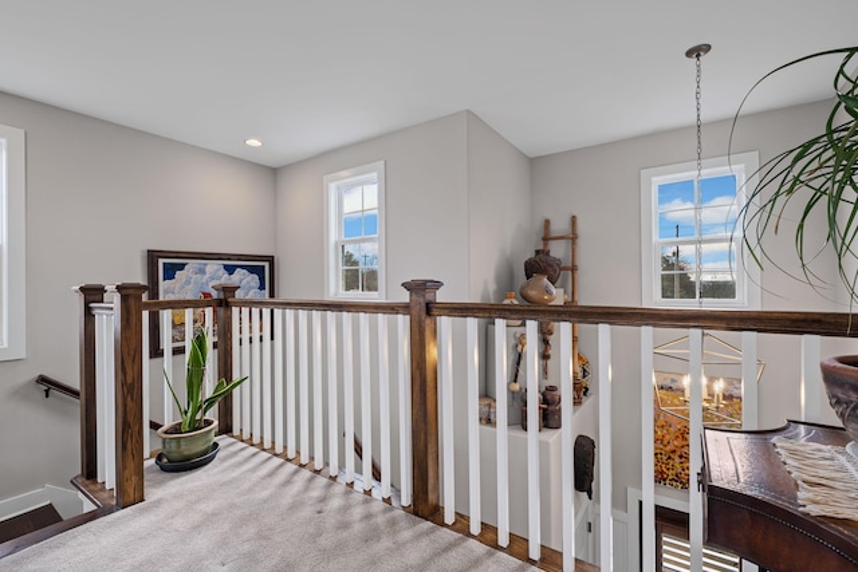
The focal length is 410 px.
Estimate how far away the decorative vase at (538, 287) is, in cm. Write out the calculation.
Endpoints: (519, 290), (555, 290)
Actual size ≈ 29.9 cm
Size in the image = 555 − 519 = 36 px
Distance from the camera = focal length × actual size / size in the image = 410 × 29.9 / 36 = 340.5 cm
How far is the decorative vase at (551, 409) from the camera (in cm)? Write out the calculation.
Endpoints: (551, 385), (552, 429)
Actual size ≈ 33.8 cm
Size in the image = √((552 − 551)² + (429 − 385)²) = 44 px
Distance from the camera = focal length × actual size / size in the image = 410 × 33.8 / 44 = 315.0 cm
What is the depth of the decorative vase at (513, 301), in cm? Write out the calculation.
Endpoints: (508, 291), (514, 327)
Actual size ≈ 30.1 cm
Size in the image = √((514 − 508)² + (327 − 291)²) = 36 px
Distance from the camera = focal length × actual size / size in the image = 410 × 30.1 / 36 = 342.8 cm
